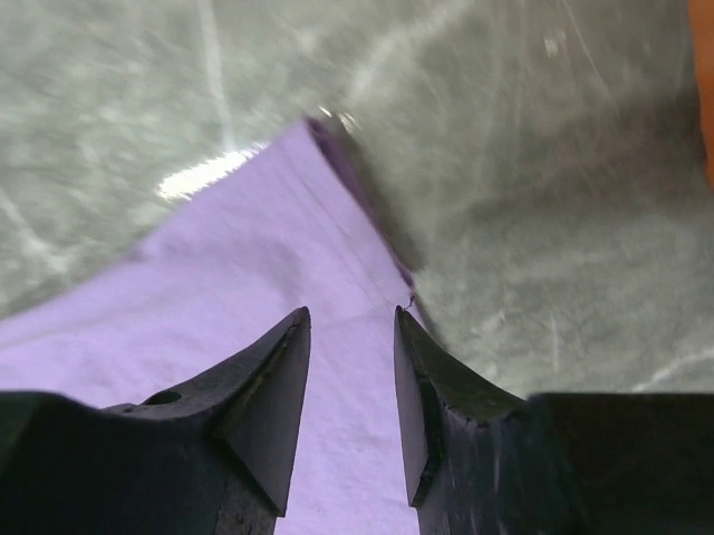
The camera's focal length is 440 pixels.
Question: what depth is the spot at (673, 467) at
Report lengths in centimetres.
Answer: approximately 3 cm

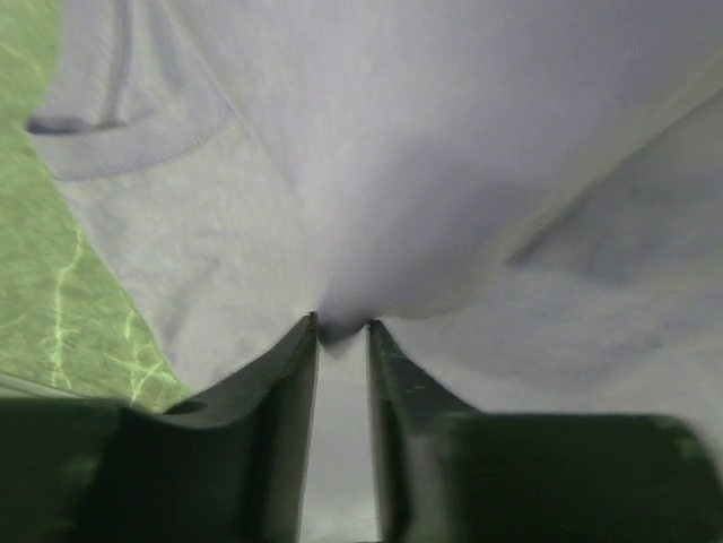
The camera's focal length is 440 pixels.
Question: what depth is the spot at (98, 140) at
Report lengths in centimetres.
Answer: approximately 18 cm

